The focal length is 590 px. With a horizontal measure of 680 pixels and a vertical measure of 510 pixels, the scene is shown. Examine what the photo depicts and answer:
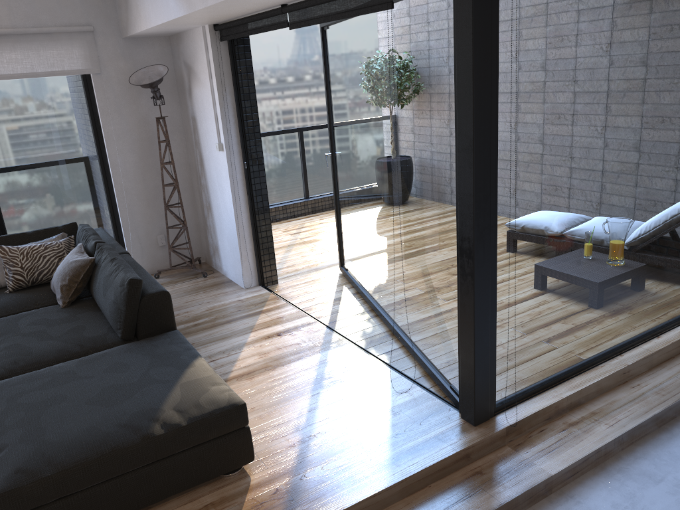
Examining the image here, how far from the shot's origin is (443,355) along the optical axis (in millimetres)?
3148

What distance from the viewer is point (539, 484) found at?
2.58 meters

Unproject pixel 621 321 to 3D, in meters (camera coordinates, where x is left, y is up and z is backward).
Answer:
(-1.61, -0.33, -3.37)

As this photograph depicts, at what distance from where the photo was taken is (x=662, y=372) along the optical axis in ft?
11.0

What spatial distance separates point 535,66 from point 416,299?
1439 mm

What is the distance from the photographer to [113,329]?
10.9ft

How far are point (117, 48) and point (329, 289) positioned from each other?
8.74 feet

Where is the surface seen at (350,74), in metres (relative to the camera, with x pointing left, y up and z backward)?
(-0.07, 1.31, -4.04)

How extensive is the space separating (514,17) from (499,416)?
6.00 feet

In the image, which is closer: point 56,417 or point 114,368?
point 56,417

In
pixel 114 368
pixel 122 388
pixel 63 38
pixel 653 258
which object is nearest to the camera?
pixel 122 388

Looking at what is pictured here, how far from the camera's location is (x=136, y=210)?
5.26m

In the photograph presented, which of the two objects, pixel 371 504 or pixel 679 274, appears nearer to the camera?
pixel 371 504

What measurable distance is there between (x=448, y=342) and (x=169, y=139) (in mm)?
3404

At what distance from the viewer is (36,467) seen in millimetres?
2209

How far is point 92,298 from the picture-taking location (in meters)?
3.93

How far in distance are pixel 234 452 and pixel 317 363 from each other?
106 cm

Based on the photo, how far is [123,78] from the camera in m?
4.96

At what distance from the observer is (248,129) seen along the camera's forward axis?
460 centimetres

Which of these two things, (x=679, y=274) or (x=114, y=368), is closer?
(x=114, y=368)

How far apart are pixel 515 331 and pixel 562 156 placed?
2.82 ft

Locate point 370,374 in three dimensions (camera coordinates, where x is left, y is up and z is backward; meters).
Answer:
(-0.18, -0.64, -3.39)

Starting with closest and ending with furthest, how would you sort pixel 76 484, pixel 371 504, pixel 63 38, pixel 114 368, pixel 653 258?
pixel 76 484
pixel 371 504
pixel 114 368
pixel 653 258
pixel 63 38
